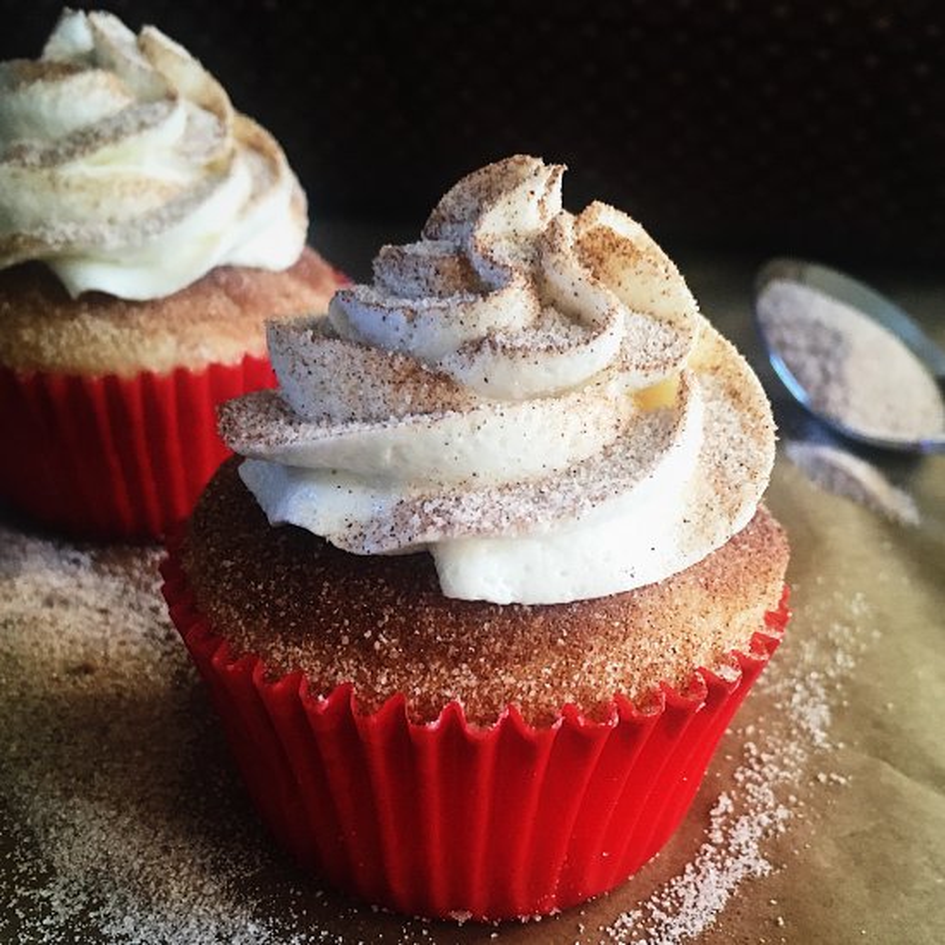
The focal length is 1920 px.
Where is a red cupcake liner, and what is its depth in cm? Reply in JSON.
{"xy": [466, 780], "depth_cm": 21.3}
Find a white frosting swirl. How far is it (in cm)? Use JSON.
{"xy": [511, 404], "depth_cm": 21.1}
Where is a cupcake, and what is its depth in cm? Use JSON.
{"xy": [488, 559], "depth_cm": 20.6}
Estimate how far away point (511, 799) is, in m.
0.216
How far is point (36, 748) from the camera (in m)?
0.248
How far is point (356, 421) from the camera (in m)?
0.214
